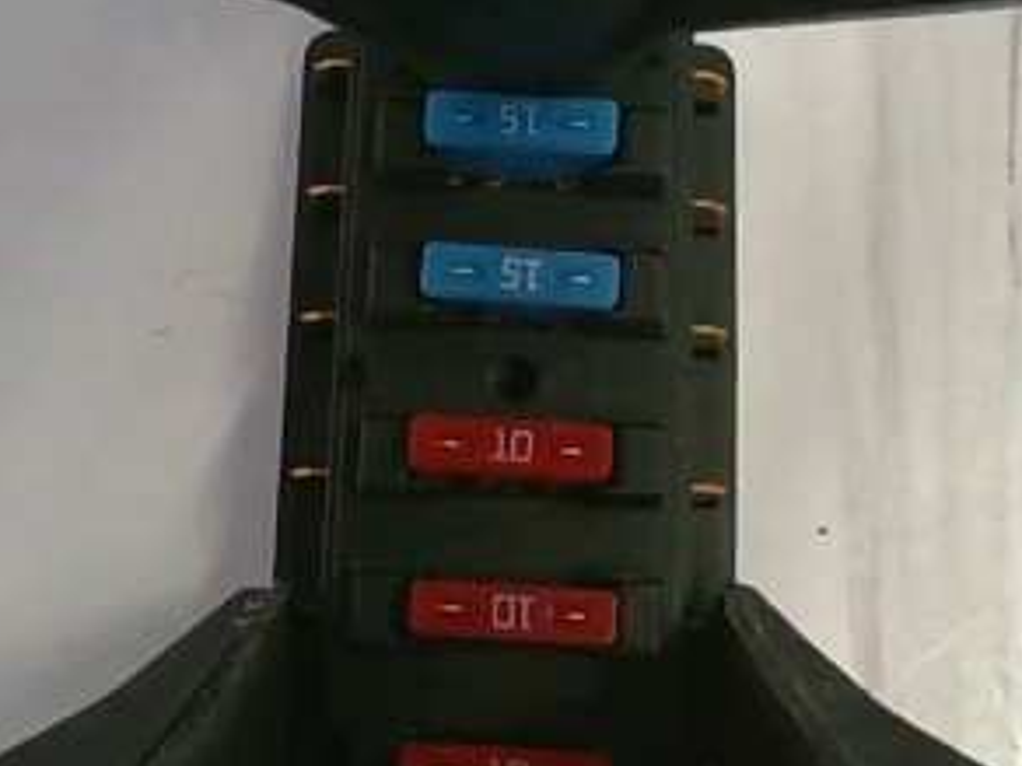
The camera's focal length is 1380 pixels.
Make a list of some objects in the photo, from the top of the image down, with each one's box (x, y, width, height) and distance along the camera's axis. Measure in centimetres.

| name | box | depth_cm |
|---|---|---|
| blue blade fuse | [424, 91, 196, 91] | 13.6 |
| blue blade fuse | [420, 241, 203, 74] | 13.6 |
| red blade fuse | [410, 413, 206, 73] | 13.5 |
| red blade fuse | [410, 581, 210, 66] | 13.2 |

